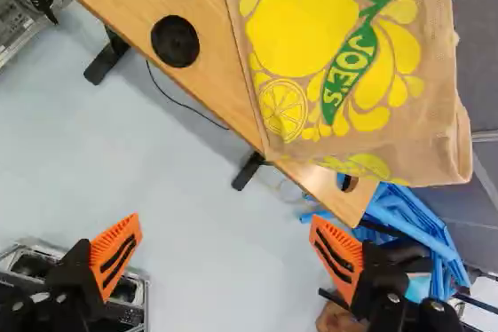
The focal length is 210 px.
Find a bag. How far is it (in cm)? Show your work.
Position in the image: (345, 35)
Endpoints: (245, 76), (454, 59)
Span in the image = √((454 − 245)² + (76 − 59)²) = 210 px
True span ≈ 31.4 cm
Depth = focal length × true span ÷ span in the image = 210 × 31.4 ÷ 210 = 31.4 cm
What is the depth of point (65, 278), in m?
0.108
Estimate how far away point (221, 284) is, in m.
1.189
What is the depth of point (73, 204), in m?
0.932
